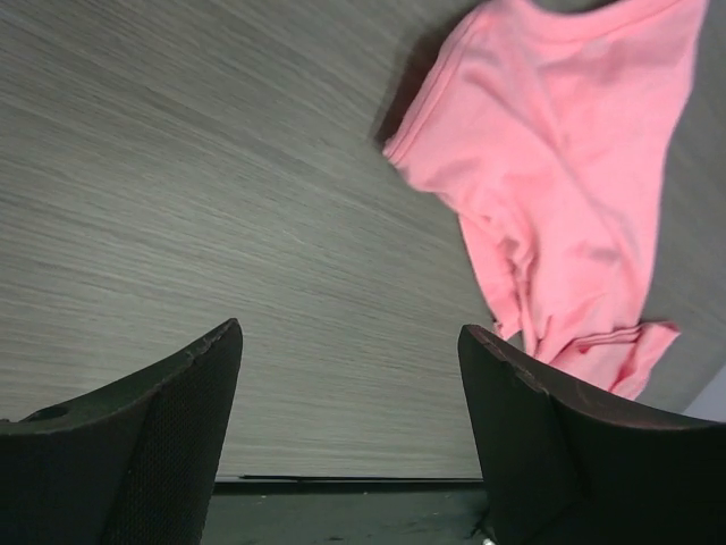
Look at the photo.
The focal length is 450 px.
Query: distance camera pixel column 319, row 433
Answer in millimeters.
Result: about 349 mm
Query: Need to know the nearer one: pixel column 453, row 351 or pixel column 3, row 393.
Result: pixel column 3, row 393
Query: distance camera pixel column 474, row 352
Answer in millimeters.
Result: about 128 mm
Query: depth from camera for pixel column 310, row 77
Answer in millimeters.
Result: about 219 mm
